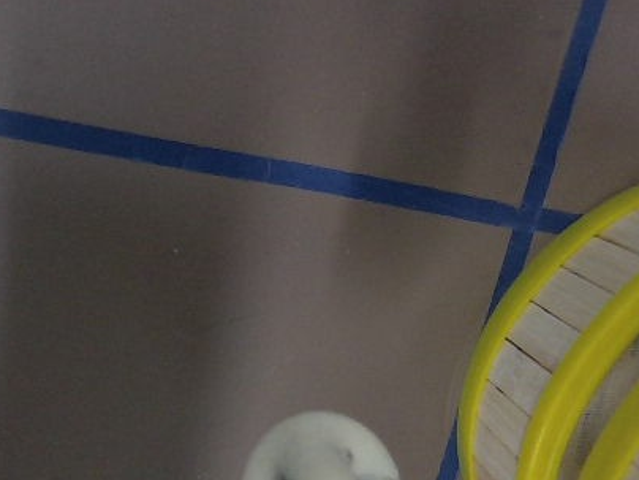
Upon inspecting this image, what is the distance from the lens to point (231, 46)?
10.59 inches

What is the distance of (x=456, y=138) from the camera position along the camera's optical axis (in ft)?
0.97

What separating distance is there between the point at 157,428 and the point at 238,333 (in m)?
0.05

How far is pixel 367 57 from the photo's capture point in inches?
11.03

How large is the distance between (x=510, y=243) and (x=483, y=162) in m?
0.04

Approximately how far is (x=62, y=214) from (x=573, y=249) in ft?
0.66

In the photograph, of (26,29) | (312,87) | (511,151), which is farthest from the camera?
(511,151)

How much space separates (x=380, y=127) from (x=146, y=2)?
0.10m

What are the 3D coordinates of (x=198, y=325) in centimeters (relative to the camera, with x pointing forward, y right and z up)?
(29.3, -4.9, -3.5)

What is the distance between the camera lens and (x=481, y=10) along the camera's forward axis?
285mm

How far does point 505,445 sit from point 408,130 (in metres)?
0.13

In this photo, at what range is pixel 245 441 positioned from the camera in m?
0.31

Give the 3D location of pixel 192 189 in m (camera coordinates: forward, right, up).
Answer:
(0.279, -0.049, 0.019)

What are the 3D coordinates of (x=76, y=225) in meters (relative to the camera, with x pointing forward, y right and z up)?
(0.273, -0.092, 0.005)

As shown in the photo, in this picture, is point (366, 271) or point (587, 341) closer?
point (587, 341)

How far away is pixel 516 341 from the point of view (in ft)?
0.98

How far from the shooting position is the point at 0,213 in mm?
266

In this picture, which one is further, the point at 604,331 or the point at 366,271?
the point at 366,271

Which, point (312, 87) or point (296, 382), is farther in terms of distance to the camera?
point (296, 382)

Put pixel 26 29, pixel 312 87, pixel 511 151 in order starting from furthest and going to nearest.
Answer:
pixel 511 151 > pixel 312 87 > pixel 26 29

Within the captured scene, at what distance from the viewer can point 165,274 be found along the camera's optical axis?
0.935 ft

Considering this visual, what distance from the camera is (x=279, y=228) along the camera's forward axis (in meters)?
0.29

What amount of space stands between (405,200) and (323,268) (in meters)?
0.04
